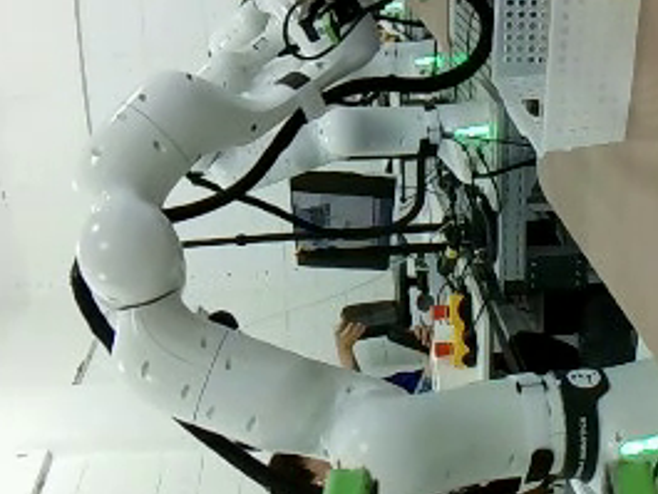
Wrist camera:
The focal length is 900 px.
d(pixel (361, 214), pixel (381, 122)) (mm):
832
viewer distance to pixel (532, 60) (mm):
879
Euclidean pixel (532, 60)–pixel (180, 383) (mm):
483
